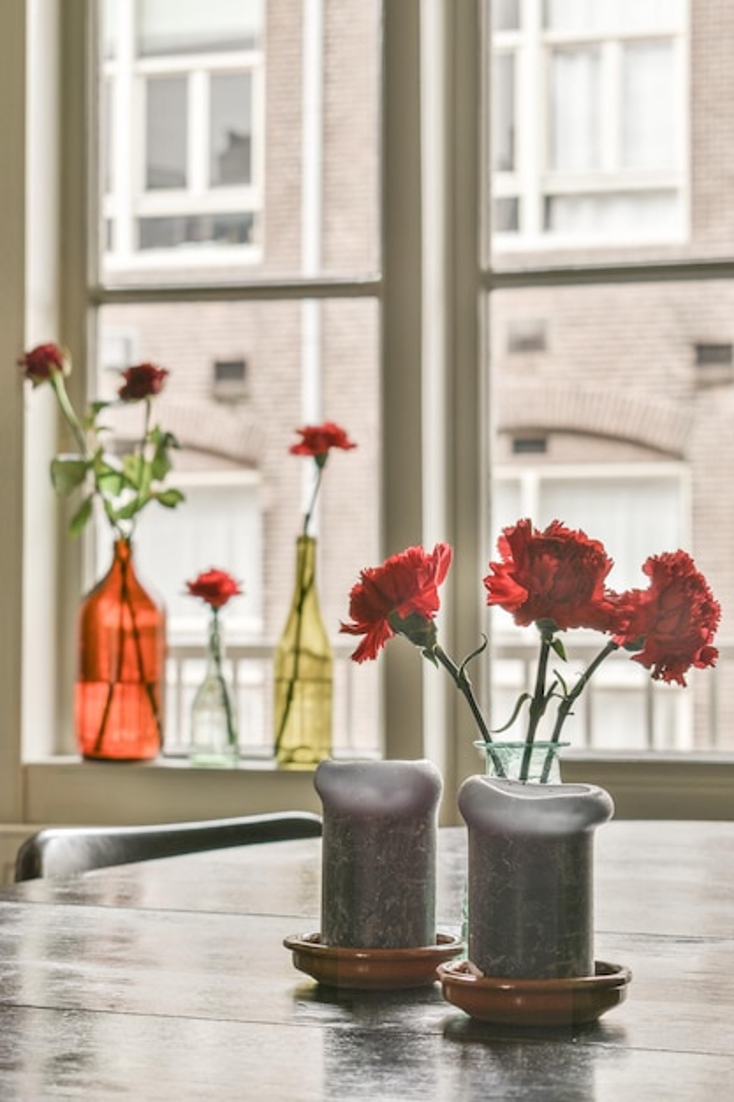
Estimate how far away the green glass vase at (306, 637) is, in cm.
339.3
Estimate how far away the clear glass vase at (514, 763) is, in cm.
167.5
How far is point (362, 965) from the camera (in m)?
1.73
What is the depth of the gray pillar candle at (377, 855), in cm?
173.4
